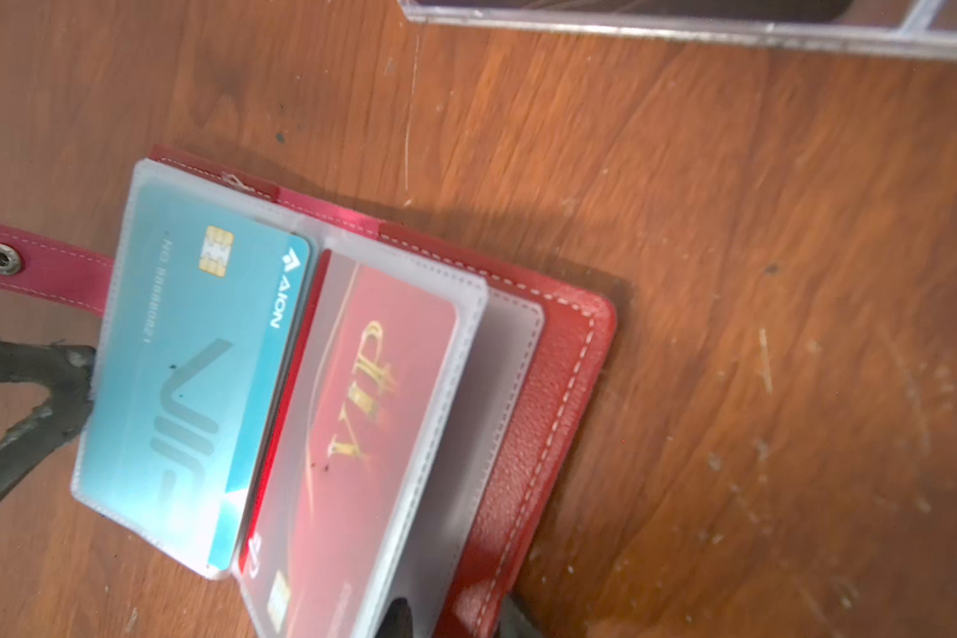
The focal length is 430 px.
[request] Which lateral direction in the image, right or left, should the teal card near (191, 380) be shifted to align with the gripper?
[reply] right
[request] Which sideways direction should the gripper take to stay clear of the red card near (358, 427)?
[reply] right
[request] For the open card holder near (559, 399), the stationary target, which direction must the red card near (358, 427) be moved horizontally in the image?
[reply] right
